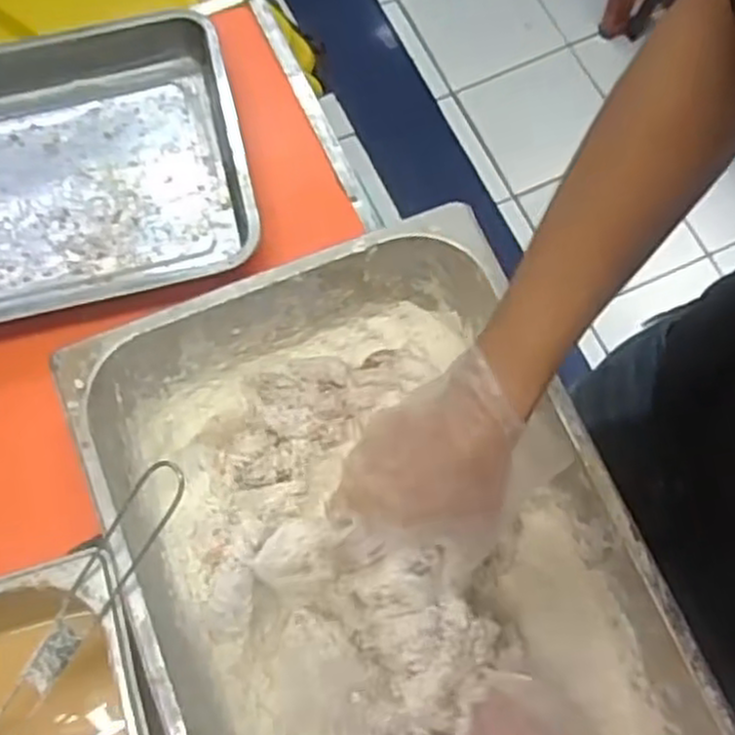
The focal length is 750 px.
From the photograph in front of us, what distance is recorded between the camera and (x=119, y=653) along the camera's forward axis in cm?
46.3

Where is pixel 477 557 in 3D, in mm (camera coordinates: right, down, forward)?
(73, 128, 496)

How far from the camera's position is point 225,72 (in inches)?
31.37

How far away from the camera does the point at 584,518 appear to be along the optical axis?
530 millimetres

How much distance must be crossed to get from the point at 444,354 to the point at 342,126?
128.6cm

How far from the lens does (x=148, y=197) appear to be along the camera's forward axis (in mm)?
761

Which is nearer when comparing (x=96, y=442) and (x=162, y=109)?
(x=96, y=442)

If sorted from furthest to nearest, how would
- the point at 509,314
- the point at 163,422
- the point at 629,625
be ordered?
the point at 163,422
the point at 629,625
the point at 509,314

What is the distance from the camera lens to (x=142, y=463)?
1.948 ft

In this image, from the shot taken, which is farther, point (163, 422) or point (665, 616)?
point (163, 422)

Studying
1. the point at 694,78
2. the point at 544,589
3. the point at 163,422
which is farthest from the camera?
the point at 163,422

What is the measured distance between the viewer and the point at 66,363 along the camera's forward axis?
53.4cm

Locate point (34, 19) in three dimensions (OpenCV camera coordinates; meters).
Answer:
(-0.527, -0.544, 1.233)

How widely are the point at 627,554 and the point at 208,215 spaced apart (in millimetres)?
497

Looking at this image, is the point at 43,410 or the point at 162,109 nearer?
the point at 43,410

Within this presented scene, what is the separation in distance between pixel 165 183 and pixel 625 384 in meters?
0.480

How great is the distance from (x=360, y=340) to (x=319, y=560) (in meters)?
0.205

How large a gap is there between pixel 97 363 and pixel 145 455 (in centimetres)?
10.2

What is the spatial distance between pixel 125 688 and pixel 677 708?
14.39 inches

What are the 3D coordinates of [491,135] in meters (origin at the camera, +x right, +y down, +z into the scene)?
(0.296, -0.547, 1.867)

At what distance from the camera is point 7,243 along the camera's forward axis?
75.5 cm

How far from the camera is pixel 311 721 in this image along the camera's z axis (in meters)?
0.546

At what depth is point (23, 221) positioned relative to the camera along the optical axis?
0.759 m
